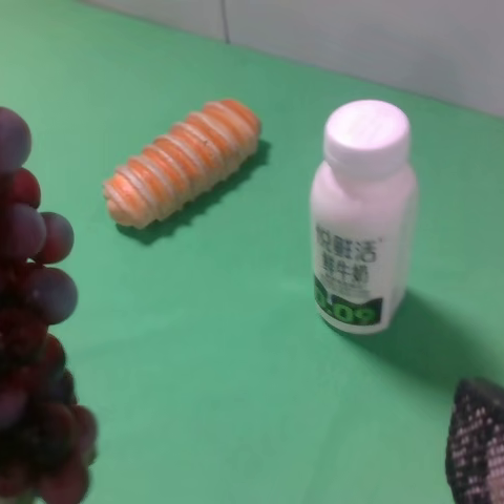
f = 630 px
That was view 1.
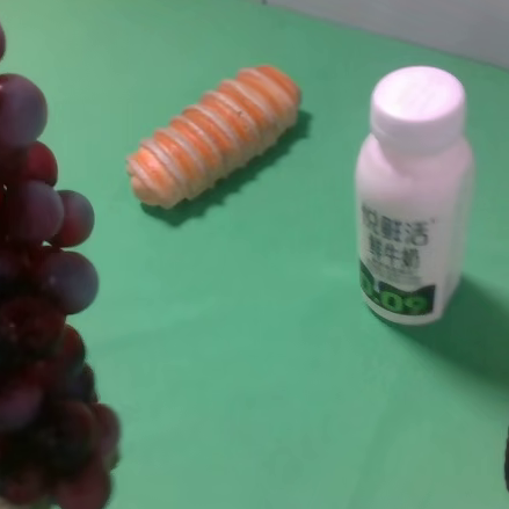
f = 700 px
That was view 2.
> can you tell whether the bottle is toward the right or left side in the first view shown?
right
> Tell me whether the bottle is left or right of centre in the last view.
right
